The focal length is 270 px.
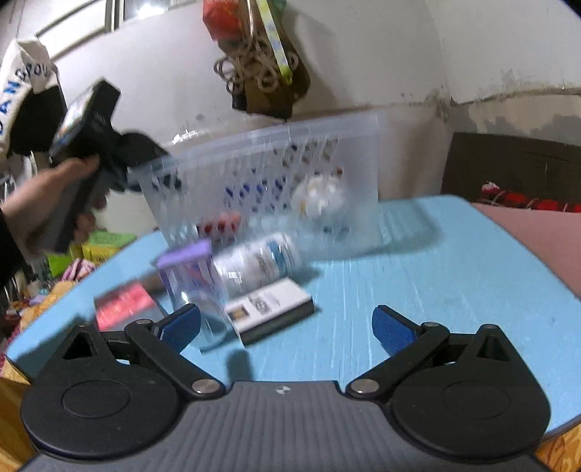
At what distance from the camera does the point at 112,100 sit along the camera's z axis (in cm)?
20.2

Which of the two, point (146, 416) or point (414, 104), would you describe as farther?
point (414, 104)

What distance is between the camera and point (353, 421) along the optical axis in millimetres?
45

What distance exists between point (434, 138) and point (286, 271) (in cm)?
124.7

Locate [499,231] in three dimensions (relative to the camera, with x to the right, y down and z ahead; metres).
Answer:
(0.243, -0.015, 0.242)

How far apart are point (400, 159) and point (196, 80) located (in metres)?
0.968

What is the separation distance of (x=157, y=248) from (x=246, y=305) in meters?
0.279

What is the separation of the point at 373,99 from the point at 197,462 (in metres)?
1.262

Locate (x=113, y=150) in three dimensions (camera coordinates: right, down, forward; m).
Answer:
(-0.175, -0.093, 0.217)

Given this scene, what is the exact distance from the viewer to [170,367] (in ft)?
0.205

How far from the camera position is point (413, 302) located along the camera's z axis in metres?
0.177

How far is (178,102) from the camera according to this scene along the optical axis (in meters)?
0.963

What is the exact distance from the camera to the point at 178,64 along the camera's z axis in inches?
35.44

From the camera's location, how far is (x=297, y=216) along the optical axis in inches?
9.60

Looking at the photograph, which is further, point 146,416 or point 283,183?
point 283,183

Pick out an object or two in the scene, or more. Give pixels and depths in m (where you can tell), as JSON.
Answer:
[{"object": "glossy plastic bottle", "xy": [261, 260], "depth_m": 0.211}, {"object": "hanging white garment", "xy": [23, 69]}]

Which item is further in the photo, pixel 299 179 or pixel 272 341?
pixel 299 179

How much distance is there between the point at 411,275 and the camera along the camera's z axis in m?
0.207
